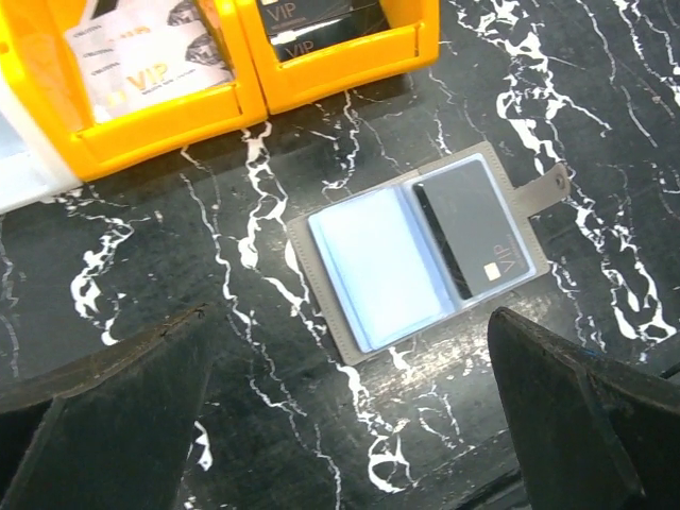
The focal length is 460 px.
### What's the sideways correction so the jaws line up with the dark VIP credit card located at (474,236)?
3.2 in to the right

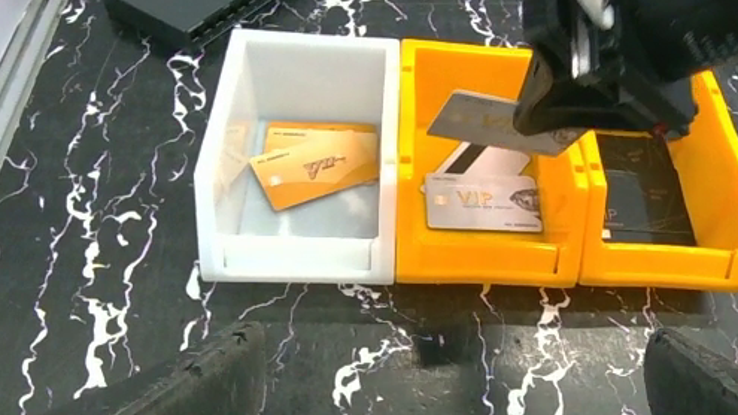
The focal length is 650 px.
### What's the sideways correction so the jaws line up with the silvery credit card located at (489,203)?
0.9 in to the right

